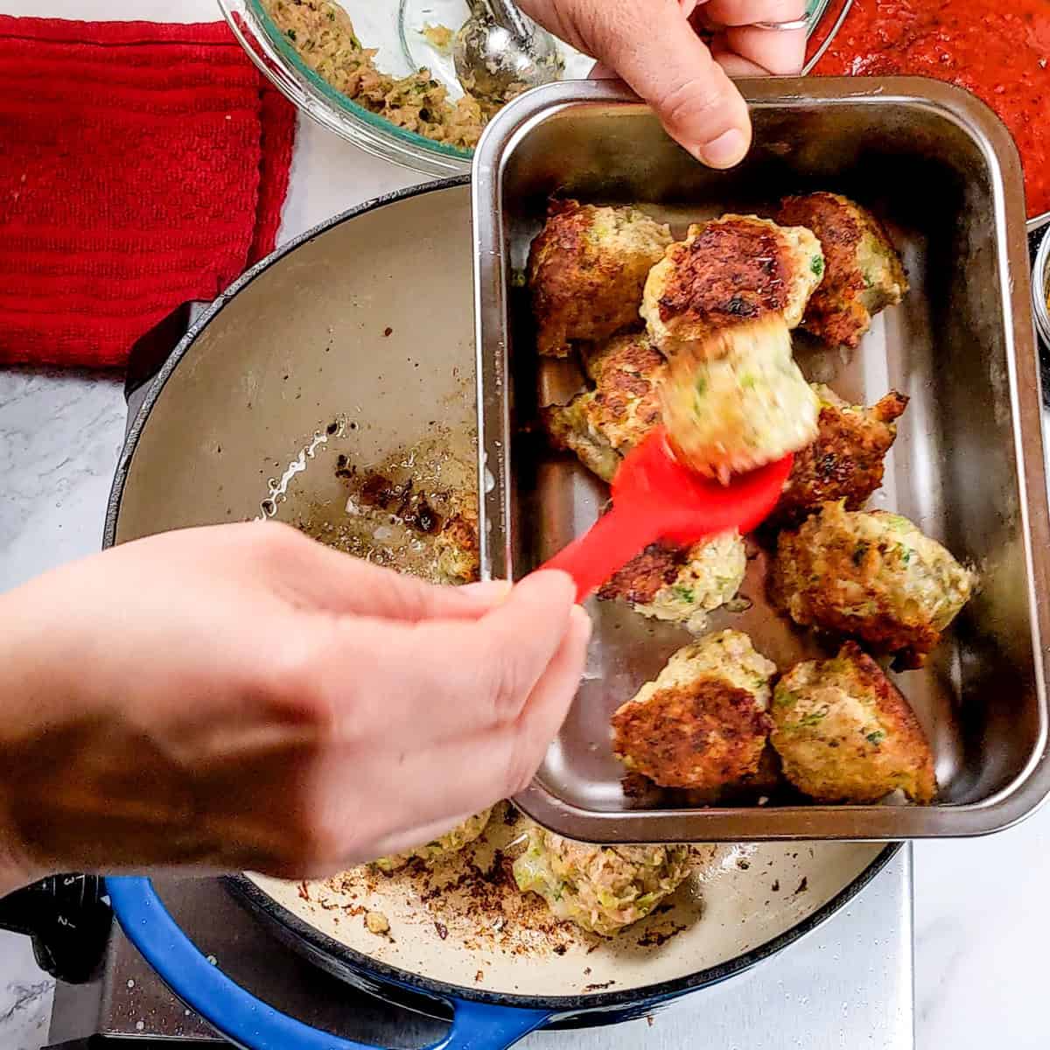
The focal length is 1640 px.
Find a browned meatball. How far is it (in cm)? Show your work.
Pixel: (871, 579)
Opposite edges: (778, 552), (961, 607)
Apparent span = √((961 − 778)² + (607 − 552)²) = 191 px
Actual span ≈ 5.4 cm
Distance = focal length × actual span ÷ apparent span = 1640 × 5.4 ÷ 191 = 46.4 cm
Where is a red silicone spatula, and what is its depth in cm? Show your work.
Pixel: (665, 511)
Opposite edges: (542, 566), (791, 461)
Apparent span = √((791 − 542)² + (566 − 461)²) = 270 px
Actual span ≈ 7.3 cm
Distance = focal length × actual span ÷ apparent span = 1640 × 7.3 ÷ 270 = 44.3 cm
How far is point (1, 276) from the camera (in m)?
0.561
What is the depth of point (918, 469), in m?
0.502
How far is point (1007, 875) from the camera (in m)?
0.539
